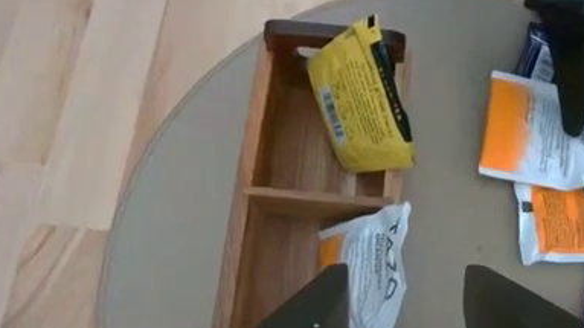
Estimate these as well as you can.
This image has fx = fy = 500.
[request] Drawing a vertical line through the yellow packet at [351, 67], how many of the white Tazo packet at [534, 154] and the yellow packet at [351, 67] lie strictly to its right in the picture: one or none?
[reply] one
[request] Sideways bump of the orange-white packet at [575, 231] with the gripper: leading edge is left or right, camera view?
[reply] right
[request] If a detector's box for the orange-white packet at [575, 231] landed squarely on the yellow packet at [351, 67], is the box displaced to the right or left of where it belongs?
[reply] left
